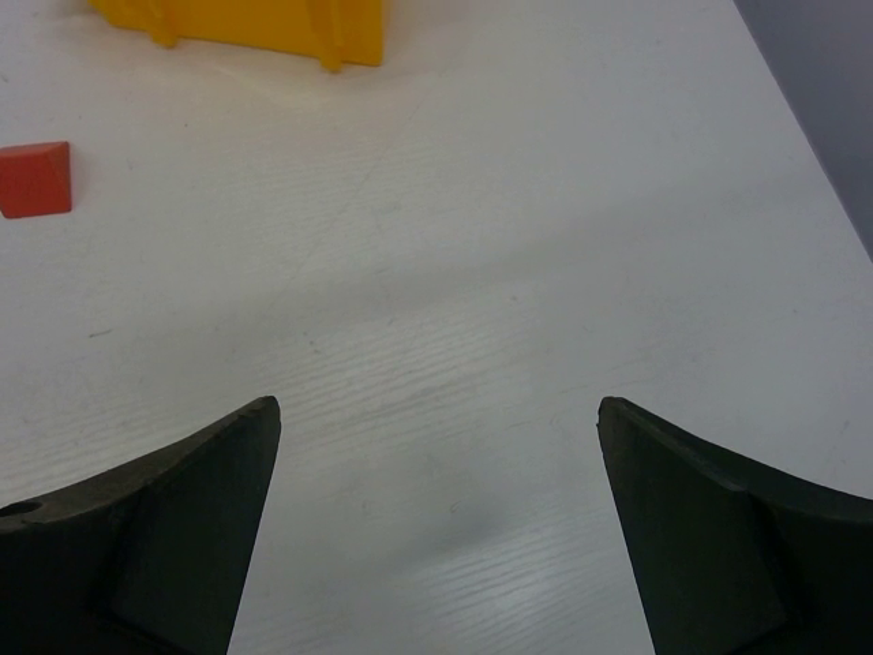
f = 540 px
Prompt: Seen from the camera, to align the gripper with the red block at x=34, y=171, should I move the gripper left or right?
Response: Left.

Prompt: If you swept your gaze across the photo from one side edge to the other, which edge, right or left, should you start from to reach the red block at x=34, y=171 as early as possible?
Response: Left.

